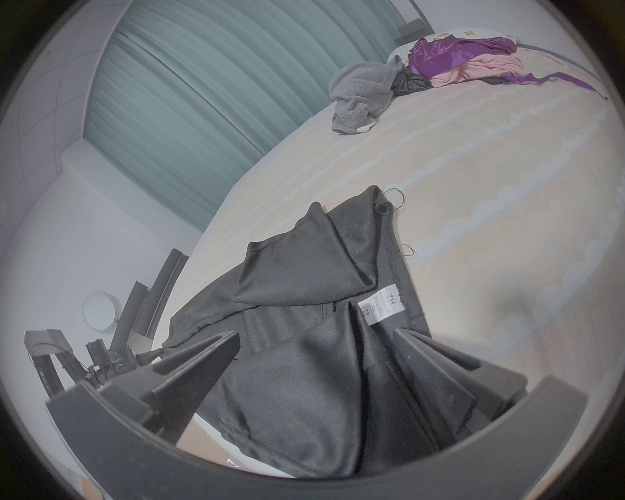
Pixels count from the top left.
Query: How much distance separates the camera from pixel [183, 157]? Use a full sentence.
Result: The distance between the camera and pixel [183, 157] comes out to 142.5 cm.
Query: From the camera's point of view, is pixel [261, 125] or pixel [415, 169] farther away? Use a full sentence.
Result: Of pixel [415, 169] and pixel [261, 125], the more distant from the viewpoint is pixel [261, 125].
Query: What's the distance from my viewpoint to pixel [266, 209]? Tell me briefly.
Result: Pixel [266, 209] is at a depth of 37.4 cm.
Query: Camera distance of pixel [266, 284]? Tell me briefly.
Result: The range from the camera to pixel [266, 284] is 19.0 cm.
